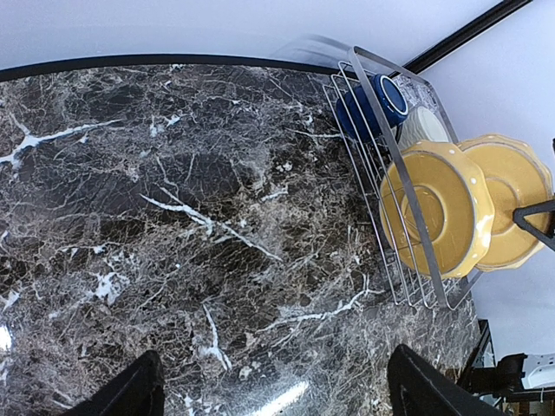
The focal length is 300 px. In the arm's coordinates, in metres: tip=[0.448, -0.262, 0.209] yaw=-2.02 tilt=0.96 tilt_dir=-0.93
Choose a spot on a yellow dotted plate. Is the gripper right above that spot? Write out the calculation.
Yellow dotted plate: at (517, 178)
Going straight down, the gripper lands at: (159, 337)
Gap right in the image ≈ 0.353 m
Gap up in the image ≈ 0.161 m
Image right, in the arm's axes = (cos(yaw), sin(yaw)) = (cos(-2.02), sin(-2.02)) = (-0.434, -0.901)
Image up, in the arm's axes = (-sin(yaw), cos(yaw)) = (0.901, -0.434)
Move = gap right × image right + gap up × image up = 0.353 × (-0.434, -0.901) + 0.161 × (0.901, -0.434) = (-0.008, -0.388) m
Target = tip + move = (0.448, -0.262) + (-0.008, -0.388) = (0.440, -0.650) m
Length of the move = √((-0.008)² + (-0.388)²) = 0.388 m
Lined up (within 0.02 m)? 0.388 ≥ 0.02, so no
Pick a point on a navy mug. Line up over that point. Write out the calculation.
Navy mug: at (392, 100)
Going straight down, the gripper lands at: (159, 337)
Gap right in the image ≈ 0.256 m
Gap up in the image ≈ 0.311 m
Image right, in the arm's axes = (cos(yaw), sin(yaw)) = (cos(-2.02), sin(-2.02)) = (-0.434, -0.901)
Image up, in the arm's axes = (-sin(yaw), cos(yaw)) = (0.901, -0.434)
Move = gap right × image right + gap up × image up = 0.256 × (-0.434, -0.901) + 0.311 × (0.901, -0.434) = (0.169, -0.366) m
Target = tip + move = (0.448, -0.262) + (0.169, -0.366) = (0.617, -0.628) m
Length of the move = √(0.169² + (-0.366)²) = 0.403 m
Lined up to begin with (within 0.02 m)? 0.403 ≥ 0.02, so no
